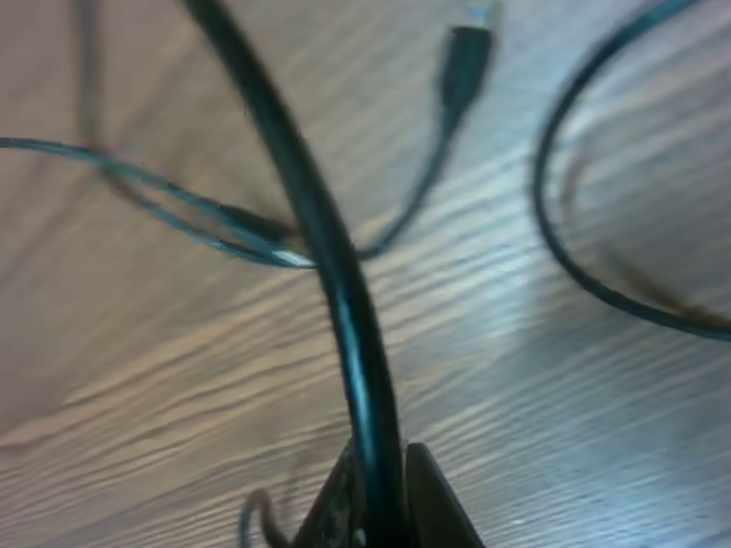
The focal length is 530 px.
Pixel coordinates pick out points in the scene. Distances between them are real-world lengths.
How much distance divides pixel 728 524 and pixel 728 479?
1.8 centimetres

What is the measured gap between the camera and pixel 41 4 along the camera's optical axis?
27.7 centimetres

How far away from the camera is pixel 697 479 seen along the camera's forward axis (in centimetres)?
18.8

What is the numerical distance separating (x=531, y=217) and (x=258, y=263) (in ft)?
0.407

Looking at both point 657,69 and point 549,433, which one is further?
point 549,433

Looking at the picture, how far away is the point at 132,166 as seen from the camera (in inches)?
10.63

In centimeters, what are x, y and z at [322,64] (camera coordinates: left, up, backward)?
(1.7, 8.6, -22.1)

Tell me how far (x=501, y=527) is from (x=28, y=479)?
0.296 metres

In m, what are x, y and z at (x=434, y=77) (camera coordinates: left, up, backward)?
(-0.027, 0.075, -0.203)

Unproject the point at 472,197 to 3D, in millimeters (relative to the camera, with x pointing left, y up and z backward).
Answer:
(-42, 30, -205)

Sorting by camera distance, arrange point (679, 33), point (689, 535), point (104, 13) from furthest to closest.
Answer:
point (104, 13) → point (689, 535) → point (679, 33)

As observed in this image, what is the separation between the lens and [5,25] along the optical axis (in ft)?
0.948

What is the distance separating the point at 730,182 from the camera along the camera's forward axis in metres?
0.169

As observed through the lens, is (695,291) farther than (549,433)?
No

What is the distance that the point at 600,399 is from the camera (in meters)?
0.198

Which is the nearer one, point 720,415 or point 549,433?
point 720,415

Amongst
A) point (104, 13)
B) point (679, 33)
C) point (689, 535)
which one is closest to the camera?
point (679, 33)

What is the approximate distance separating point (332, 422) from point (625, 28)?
7.80 inches

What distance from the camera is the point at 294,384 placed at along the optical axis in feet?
0.828

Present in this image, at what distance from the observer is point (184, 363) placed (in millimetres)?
278

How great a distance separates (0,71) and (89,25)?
69mm

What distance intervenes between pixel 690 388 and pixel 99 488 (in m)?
0.316

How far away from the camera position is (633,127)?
178 mm
